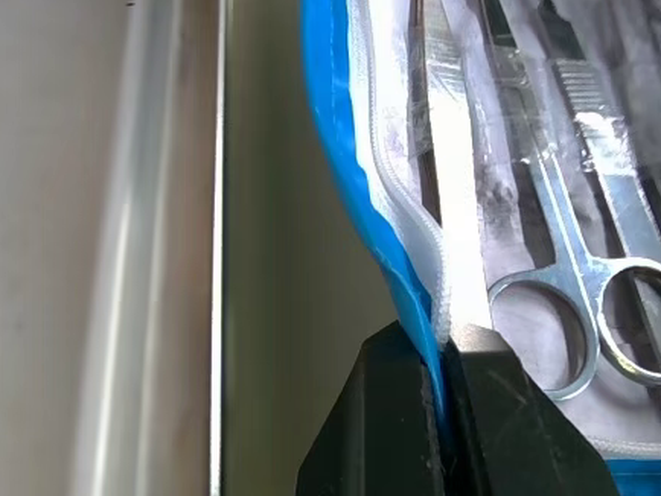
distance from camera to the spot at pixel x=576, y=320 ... 112 mm
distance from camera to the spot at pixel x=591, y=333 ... 109 mm
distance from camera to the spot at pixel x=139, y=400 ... 115 mm
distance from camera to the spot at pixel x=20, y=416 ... 117 mm
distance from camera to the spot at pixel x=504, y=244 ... 117 mm
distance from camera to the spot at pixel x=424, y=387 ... 71 mm
